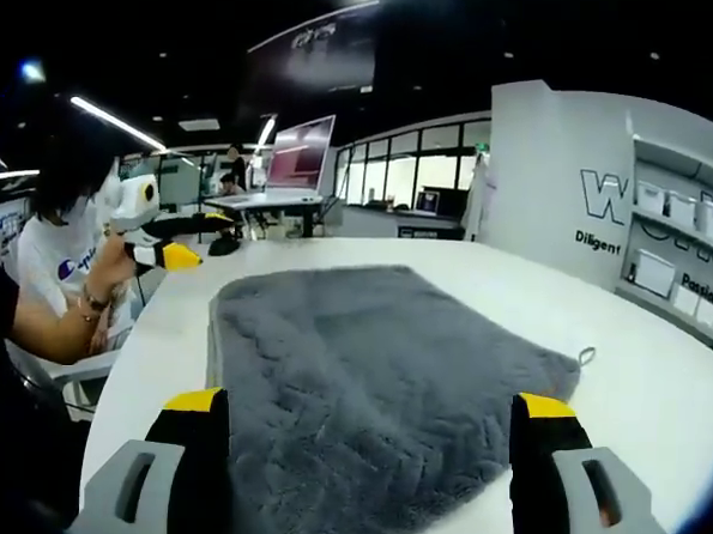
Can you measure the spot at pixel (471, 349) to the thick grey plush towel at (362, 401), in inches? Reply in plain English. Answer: Around 5.6 inches.
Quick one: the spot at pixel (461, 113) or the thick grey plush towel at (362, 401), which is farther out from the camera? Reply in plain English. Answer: That's the spot at pixel (461, 113).
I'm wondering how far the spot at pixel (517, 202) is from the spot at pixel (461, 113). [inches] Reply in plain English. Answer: ~84.1 inches
